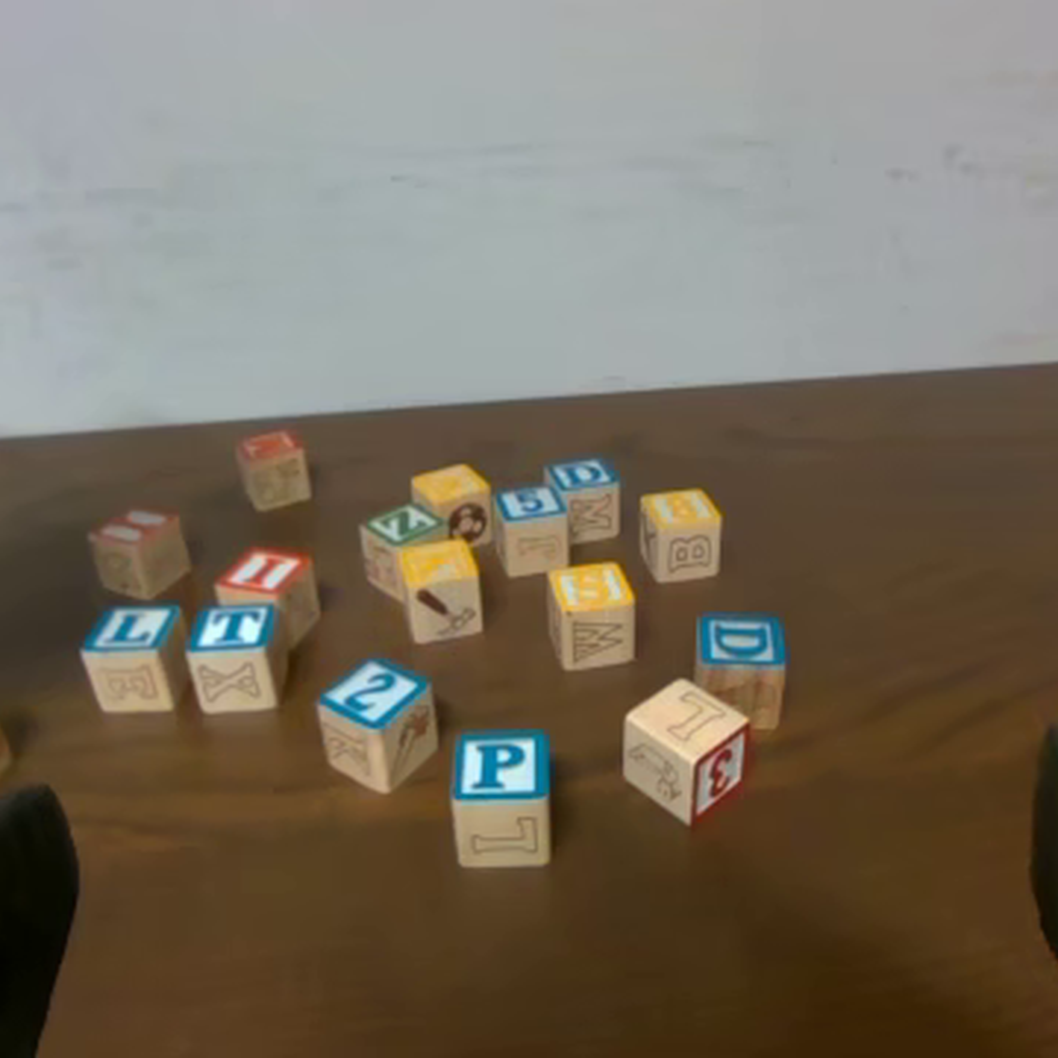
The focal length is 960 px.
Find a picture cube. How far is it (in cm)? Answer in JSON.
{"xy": [501, 765], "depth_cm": 30.0}
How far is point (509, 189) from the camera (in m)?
0.562
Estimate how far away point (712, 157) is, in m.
0.565
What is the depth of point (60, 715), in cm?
37.2
